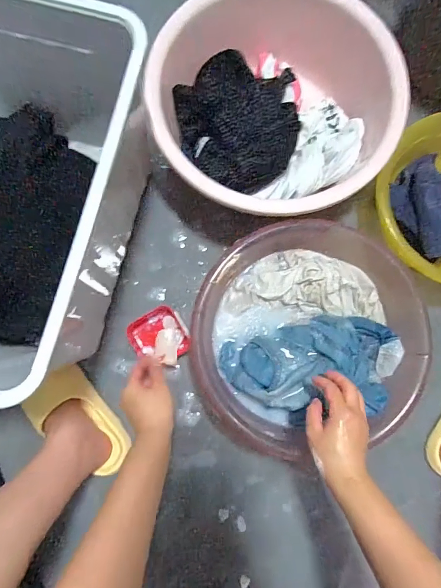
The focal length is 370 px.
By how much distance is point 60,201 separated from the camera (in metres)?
0.595

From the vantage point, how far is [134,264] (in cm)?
66.2

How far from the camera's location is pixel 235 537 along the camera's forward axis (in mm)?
609

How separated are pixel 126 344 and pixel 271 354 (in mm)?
258

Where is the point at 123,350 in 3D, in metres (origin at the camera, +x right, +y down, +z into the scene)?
(-0.172, 0.100, 0.653)

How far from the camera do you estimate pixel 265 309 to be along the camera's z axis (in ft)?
1.968

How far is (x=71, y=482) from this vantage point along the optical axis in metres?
0.527

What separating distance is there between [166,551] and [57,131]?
68.8cm

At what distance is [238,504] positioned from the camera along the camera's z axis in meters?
0.624

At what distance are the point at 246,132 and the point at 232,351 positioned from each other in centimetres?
37.1

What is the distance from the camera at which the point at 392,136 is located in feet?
1.801

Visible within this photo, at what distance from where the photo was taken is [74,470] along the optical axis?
1.777ft

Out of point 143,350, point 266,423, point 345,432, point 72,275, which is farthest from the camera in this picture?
point 143,350

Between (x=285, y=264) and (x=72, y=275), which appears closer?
(x=72, y=275)

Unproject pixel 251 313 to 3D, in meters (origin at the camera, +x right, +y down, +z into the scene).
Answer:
(0.050, 0.032, 0.601)

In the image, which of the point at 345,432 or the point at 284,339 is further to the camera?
the point at 284,339

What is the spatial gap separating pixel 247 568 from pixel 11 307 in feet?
1.843

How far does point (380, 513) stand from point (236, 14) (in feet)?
3.100

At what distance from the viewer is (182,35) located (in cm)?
86.5

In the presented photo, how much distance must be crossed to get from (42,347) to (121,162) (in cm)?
38.3

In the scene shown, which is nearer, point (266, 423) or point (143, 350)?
point (266, 423)

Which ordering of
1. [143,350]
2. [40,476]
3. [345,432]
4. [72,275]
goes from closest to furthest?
[72,275] → [345,432] → [40,476] → [143,350]

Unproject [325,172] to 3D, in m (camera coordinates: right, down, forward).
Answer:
(0.178, -0.205, 0.625)
